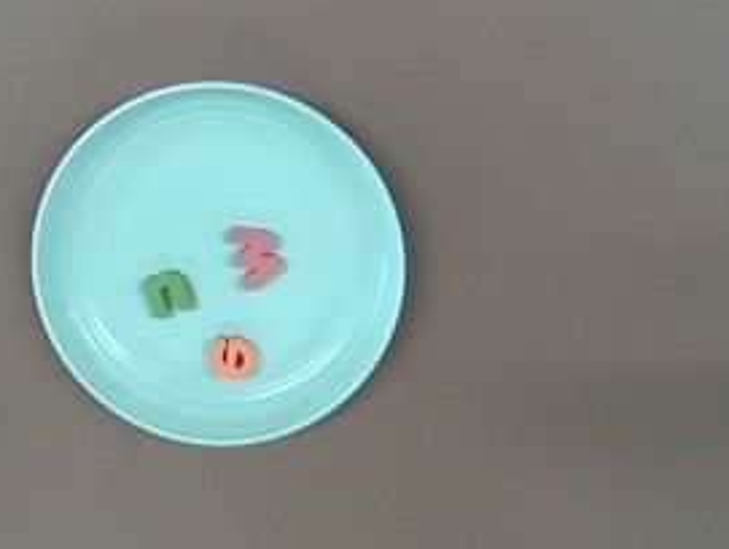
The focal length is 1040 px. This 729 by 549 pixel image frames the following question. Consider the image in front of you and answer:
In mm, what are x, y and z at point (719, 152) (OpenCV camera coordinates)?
(187, -65, 560)

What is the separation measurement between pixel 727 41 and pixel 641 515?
266 millimetres

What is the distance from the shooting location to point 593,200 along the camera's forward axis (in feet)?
1.854

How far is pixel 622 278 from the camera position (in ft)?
1.889

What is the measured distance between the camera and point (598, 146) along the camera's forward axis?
55.8 cm

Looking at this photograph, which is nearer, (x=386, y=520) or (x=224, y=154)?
(x=224, y=154)

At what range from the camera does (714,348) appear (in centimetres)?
58.6

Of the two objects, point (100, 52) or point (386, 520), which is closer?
point (100, 52)

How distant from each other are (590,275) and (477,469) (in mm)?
127

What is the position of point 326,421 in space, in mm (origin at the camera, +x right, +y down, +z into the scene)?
(-22, 82, 593)

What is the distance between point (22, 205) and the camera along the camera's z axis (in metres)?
0.562

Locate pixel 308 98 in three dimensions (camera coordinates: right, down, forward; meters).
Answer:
(-0.031, -0.094, 0.550)

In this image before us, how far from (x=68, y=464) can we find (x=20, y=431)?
3.4 centimetres

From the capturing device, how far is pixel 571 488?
0.604m

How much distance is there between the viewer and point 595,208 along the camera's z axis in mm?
566

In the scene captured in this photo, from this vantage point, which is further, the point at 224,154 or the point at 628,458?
the point at 628,458

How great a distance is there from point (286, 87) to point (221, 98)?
0.121ft

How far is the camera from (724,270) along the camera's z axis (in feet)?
1.888

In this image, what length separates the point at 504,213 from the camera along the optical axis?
1.858 feet

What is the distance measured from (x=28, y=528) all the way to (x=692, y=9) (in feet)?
1.544

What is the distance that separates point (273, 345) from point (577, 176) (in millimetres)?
188
